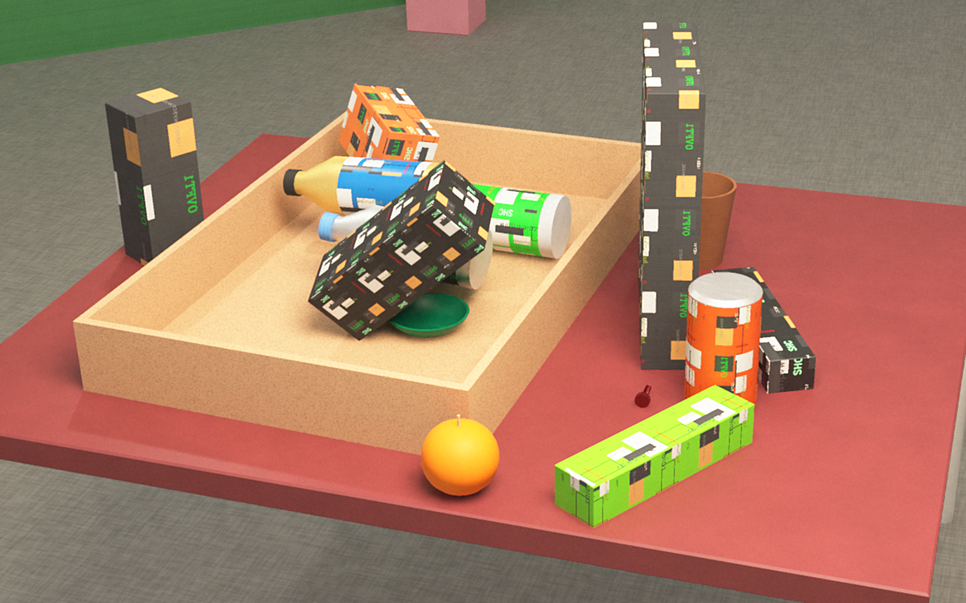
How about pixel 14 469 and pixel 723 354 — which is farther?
pixel 14 469

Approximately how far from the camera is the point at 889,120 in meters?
4.075

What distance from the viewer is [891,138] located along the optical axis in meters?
3.970

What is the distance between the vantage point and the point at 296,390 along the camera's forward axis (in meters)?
1.456

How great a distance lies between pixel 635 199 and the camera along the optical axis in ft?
5.957

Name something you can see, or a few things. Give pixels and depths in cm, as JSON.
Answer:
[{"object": "box", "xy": [154, 170], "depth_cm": 174.0}]

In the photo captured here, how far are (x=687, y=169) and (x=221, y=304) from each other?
0.533 meters

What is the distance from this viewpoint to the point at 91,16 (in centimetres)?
469.5

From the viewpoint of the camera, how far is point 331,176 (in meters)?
1.761

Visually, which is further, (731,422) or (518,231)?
(518,231)

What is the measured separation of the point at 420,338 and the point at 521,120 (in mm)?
2572

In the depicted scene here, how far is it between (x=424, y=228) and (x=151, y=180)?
38.3 centimetres

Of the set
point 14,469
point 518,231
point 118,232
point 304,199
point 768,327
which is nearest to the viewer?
point 768,327

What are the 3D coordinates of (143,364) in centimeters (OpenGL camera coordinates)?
(-31.8, -5.9, -151.1)

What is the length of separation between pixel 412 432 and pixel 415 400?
0.034 meters

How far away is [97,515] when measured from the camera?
102.12 inches

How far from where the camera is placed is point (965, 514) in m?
2.538

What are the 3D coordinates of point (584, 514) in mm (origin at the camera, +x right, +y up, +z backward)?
(84, -176, -1333)
